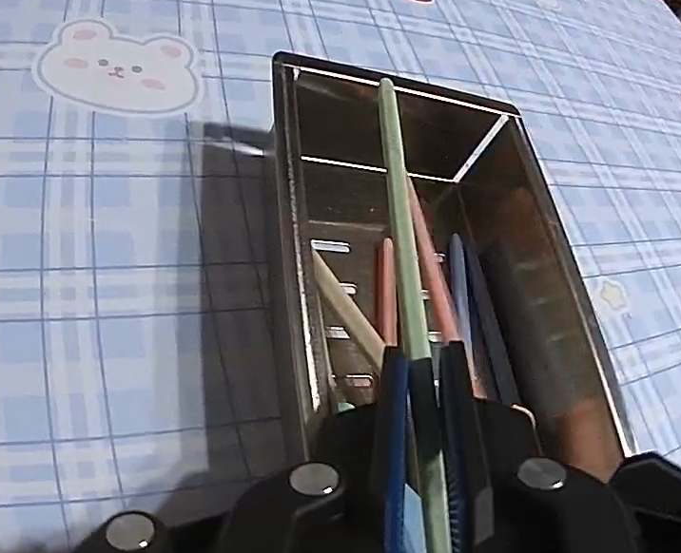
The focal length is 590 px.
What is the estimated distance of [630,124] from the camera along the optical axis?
33.3cm

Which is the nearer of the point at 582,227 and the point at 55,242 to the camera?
the point at 55,242

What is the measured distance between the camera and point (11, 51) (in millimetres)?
190

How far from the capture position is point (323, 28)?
265 mm

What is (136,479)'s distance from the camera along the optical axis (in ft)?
0.459

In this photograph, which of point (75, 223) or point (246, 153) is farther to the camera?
point (246, 153)

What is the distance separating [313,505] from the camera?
0.076m

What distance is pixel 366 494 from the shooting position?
8.1 centimetres

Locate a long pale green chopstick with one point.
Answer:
[405,221]

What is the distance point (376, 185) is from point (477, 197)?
0.128ft

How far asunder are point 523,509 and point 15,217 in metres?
0.161

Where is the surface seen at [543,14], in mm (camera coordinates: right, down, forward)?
(143, -188, 372)

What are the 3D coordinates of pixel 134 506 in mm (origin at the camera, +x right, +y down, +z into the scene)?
(-54, 59, 136)

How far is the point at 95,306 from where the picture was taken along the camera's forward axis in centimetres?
15.9

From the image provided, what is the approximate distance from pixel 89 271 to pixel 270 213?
65mm

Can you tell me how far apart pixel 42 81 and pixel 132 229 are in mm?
74

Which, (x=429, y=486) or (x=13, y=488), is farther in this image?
(x=13, y=488)

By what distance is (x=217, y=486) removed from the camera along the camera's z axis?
147 mm
